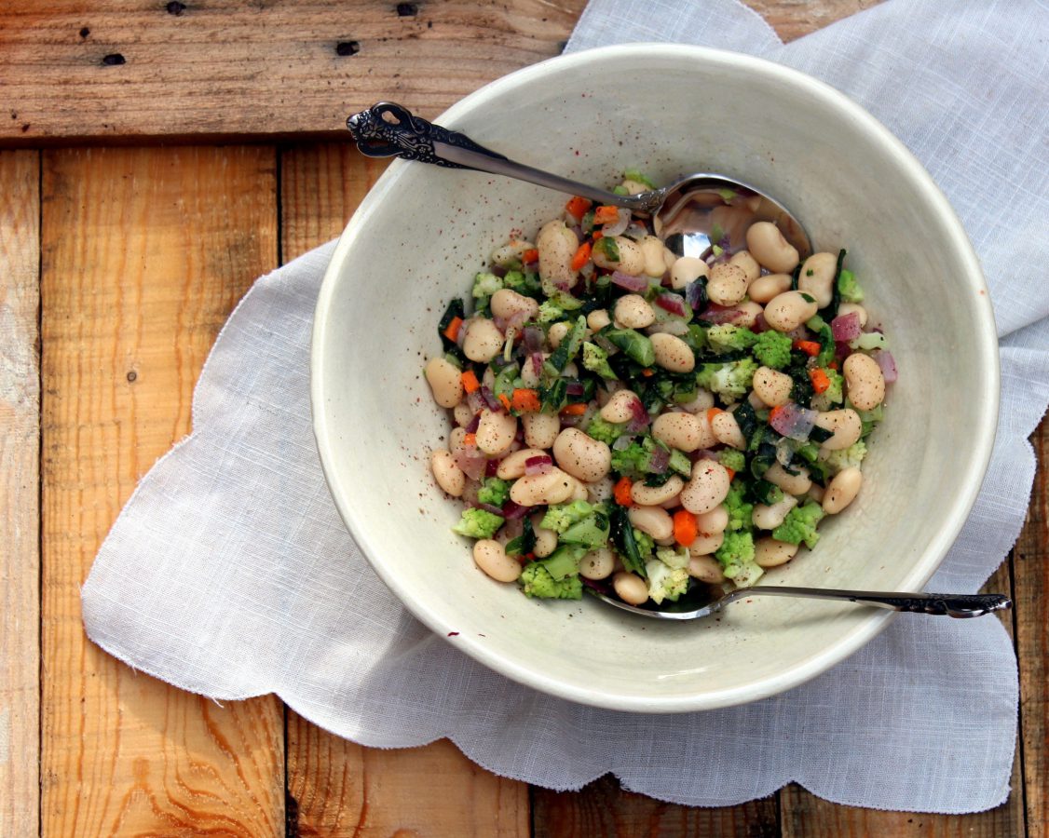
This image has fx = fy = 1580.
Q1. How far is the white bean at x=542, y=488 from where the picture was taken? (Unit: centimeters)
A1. 51.3 cm

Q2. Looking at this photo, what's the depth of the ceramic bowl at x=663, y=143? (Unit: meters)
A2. 0.539 m

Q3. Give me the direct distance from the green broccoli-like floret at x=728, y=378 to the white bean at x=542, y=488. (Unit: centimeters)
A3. 7.3 cm

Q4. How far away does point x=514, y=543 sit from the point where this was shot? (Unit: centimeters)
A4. 52.9 cm

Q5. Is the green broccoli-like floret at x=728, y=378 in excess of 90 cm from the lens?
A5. no

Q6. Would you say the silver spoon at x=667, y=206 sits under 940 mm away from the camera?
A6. yes

